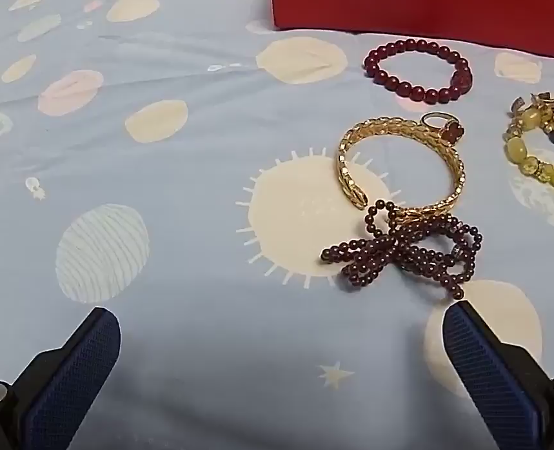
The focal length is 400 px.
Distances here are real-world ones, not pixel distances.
Can you estimate how far the spot at 417,316 is from the spot at 382,308?
Estimated: 1.4 cm.

Which is closer to the camera if you compare the spot at 299,166 and the spot at 417,316?
The spot at 417,316 sits closer.

Camera-wise, the spot at 382,308 or the spot at 360,91, which is closer?
The spot at 382,308 is the nearer one.

More than 30 cm between the camera and the spot at 242,273? Yes or no?
No.

How far away from the viewer does the spot at 385,28 sit?
The depth is 22.8 cm.

What's the range from the camera to the spot at 306,448?
Close to 11.6 cm.

